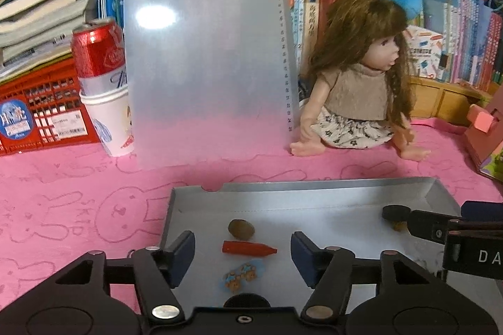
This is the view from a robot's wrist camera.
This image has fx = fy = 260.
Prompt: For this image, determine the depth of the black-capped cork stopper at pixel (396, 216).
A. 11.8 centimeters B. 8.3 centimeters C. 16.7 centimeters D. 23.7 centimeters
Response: D

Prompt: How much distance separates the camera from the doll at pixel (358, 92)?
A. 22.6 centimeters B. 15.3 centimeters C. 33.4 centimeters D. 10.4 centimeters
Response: C

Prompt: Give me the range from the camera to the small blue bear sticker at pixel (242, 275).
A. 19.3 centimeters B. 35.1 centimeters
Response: A

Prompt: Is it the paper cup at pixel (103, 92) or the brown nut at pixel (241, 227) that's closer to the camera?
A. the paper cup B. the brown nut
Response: B

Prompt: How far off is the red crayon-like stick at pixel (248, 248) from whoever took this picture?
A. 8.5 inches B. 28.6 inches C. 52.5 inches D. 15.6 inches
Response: A

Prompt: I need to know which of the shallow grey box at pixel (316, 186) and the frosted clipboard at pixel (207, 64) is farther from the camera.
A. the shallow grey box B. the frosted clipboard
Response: B

